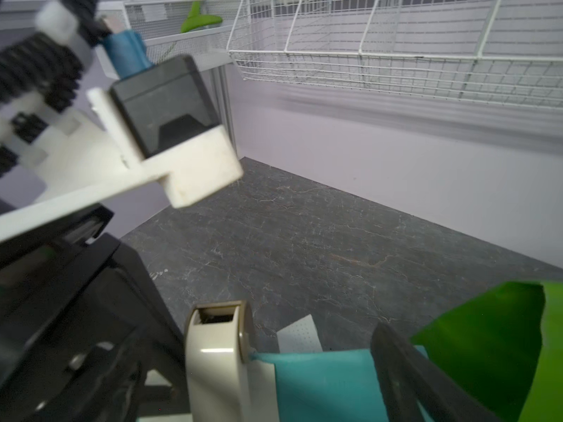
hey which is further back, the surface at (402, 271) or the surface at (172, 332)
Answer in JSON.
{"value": "surface at (402, 271)"}

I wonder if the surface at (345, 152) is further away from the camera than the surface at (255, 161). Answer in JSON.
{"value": false}

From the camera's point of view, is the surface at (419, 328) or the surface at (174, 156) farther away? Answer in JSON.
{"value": "surface at (419, 328)"}

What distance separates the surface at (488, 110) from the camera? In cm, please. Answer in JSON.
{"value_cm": 39.6}

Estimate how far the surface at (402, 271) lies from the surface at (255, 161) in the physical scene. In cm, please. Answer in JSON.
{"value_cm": 48.9}

